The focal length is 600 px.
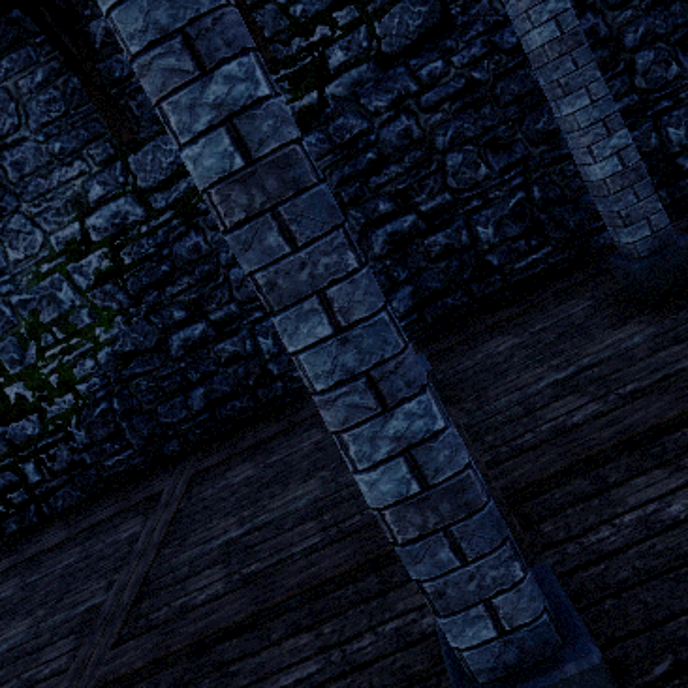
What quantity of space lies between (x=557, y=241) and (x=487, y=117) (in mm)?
1671

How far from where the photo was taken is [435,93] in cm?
683

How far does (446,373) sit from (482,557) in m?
4.08

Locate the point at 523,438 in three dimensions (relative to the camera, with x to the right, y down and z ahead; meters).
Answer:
(1.25, 0.65, 4.43)

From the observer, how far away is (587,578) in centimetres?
307

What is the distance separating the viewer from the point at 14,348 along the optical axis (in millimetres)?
7936

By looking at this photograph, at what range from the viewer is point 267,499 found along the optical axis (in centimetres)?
559

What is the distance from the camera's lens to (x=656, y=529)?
314 centimetres

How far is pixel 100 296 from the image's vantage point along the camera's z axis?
25.5 ft

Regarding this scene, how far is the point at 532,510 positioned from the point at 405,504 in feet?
6.07

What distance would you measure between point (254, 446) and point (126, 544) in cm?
165

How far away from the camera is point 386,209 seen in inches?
282

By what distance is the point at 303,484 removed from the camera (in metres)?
5.50

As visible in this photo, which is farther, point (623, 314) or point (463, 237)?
point (463, 237)

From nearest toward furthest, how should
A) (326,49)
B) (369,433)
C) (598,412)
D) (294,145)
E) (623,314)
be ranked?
1. (294,145)
2. (369,433)
3. (598,412)
4. (623,314)
5. (326,49)

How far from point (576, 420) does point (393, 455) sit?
265cm

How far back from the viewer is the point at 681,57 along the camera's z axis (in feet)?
22.2

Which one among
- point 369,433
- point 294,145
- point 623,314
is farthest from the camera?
point 623,314

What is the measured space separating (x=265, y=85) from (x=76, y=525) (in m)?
7.14

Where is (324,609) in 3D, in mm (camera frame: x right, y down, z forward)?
(-133, 1572, 3797)

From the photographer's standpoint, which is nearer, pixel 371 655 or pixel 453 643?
pixel 453 643

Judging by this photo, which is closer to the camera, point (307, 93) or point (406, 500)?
point (406, 500)

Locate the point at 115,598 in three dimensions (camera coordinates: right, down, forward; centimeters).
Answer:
(-193, 211, 519)
